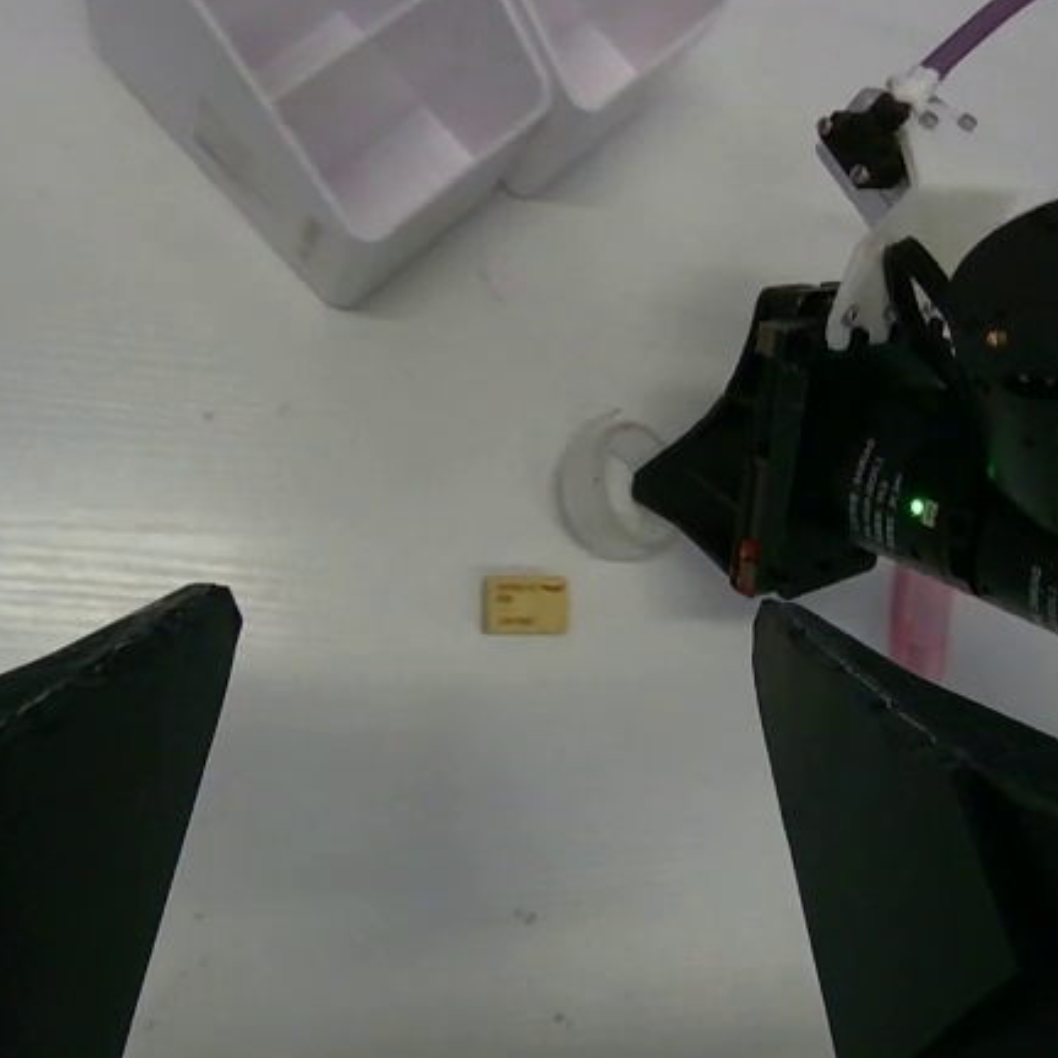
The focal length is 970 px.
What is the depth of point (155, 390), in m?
0.349
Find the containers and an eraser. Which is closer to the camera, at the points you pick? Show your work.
Containers: pixel (309, 231), depth: about 32.6 cm
Eraser: pixel (527, 608), depth: about 37.0 cm
Compare the depths: 32.6 < 37.0
Closer: containers
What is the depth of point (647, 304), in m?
0.417
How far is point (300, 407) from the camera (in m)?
0.365
